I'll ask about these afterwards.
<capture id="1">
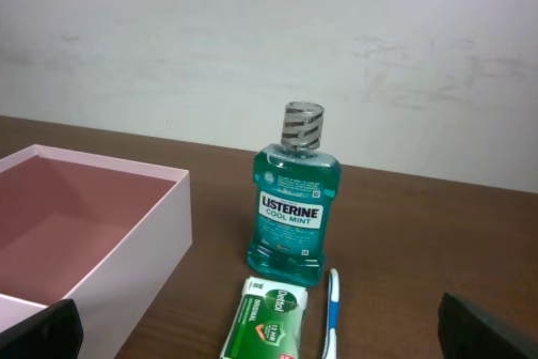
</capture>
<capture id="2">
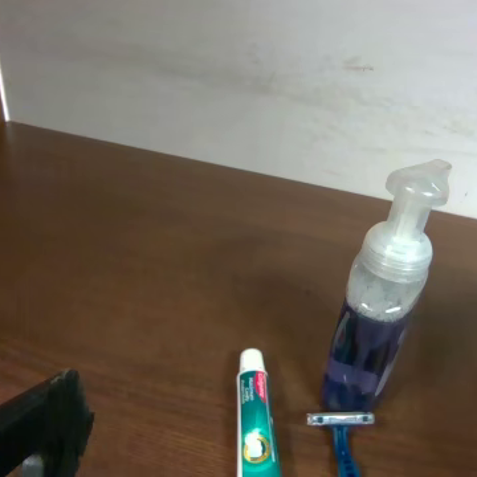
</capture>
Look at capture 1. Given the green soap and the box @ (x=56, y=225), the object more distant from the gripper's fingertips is the box.
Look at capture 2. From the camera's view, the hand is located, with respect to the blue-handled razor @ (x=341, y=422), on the left.
